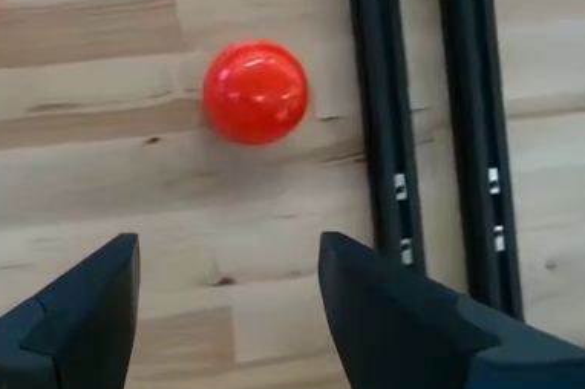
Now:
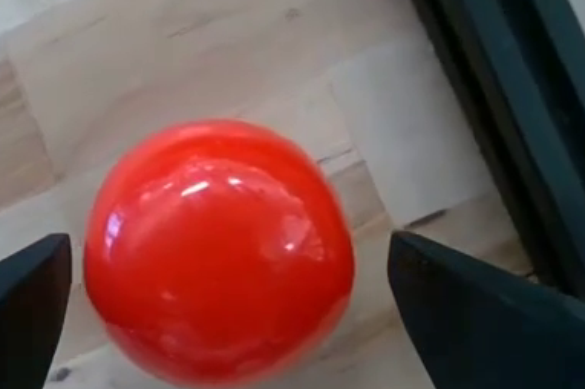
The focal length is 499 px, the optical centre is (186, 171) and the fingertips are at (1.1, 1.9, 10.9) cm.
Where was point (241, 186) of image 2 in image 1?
[278, 68]
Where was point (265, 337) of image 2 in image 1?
[269, 123]
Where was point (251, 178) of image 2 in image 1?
[284, 63]
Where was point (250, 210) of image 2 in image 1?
[279, 78]
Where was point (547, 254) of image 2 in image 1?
[369, 147]
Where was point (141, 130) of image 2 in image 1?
[227, 41]
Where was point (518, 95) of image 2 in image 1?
[379, 73]
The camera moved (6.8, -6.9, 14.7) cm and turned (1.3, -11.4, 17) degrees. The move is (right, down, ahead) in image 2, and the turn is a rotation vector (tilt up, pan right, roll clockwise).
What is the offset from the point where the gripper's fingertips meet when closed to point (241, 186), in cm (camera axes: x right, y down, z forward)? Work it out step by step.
Same point in image 1: (278, 68)
Lens distortion: small
With the camera's turn undone = (278, 68) rotated by (-1.3, 11.4, -17) degrees = (349, 36)
Disparity in y = 36 - 186 = -150 px
Pixels from centre = 36 - 171 = -135 px
Depth = (focal length · move down - pixels from centre · move ahead) / disparity = (499 · (-6.9) - (-135) · 14.7) / (-150) = (-3443.1 - (-1984.5)) / (-150) = -1458.6 / (-150) = 9.7 cm
Right of the camera = (x - centre x) · depth / focal length = (241 - 186) · 9.7 / 499 = 1.1 cm
Down from the camera = (y - centre y) · depth / focal length = (186 - 171) · 9.7 / 499 = 0.3 cm
From the fingertips = (right, down, depth) - fingertips = (1.1, 0.3, 9.7) - (1.1, 1.9, 10.9) = (0.0, -1.6, -1.2) cm
Would the fingertips close on that exact spot? no
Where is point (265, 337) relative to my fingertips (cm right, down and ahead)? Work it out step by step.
Same point in image 1: (269, 123)
Lens distortion: small
With the camera's turn undone = (269, 123) rotated by (-1.3, 11.4, -17) degrees = (357, 94)
Disparity in y = 94 - 337 = -243 px
Pixels from centre = 94 - 171 = -77 px
Depth = (focal length · move down - pixels from centre · move ahead) / disparity = (499 · (-6.9) - (-77) · 14.7) / (-243) = (-3443.1 - (-1131.9)) / (-243) = -2311.2 / (-243) = 9.5 cm
Right of the camera = (x - centre x) · depth / focal length = (265 - 186) · 9.5 / 499 = 1.5 cm
Down from the camera = (y - centre y) · depth / focal length = (337 - 171) · 9.5 / 499 = 3.2 cm
From the fingertips = (right, down, depth) - fingertips = (1.5, 3.2, 9.5) - (1.1, 1.9, 10.9) = (0.4, 1.3, -1.4) cm
Would the fingertips close on that exact spot? yes
